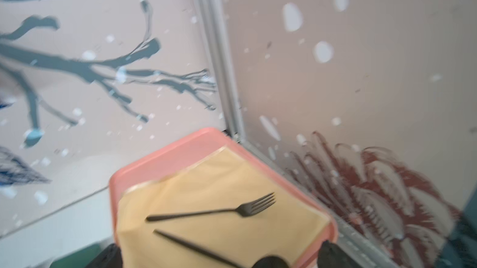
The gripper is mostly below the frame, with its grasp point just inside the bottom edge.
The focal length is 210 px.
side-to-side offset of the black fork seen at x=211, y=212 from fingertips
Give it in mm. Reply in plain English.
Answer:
With respect to the gripper tips, the lateral displacement of the black fork seen at x=211, y=212 is 15 millimeters left.
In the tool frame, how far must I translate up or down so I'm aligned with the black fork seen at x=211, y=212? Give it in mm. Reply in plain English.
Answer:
The up/down offset of the black fork seen at x=211, y=212 from the tool axis, in the tool frame, is 158 millimeters down.
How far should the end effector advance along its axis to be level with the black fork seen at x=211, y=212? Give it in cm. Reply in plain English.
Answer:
The approach-axis offset between the TCP and the black fork seen at x=211, y=212 is 18.0 centimeters.
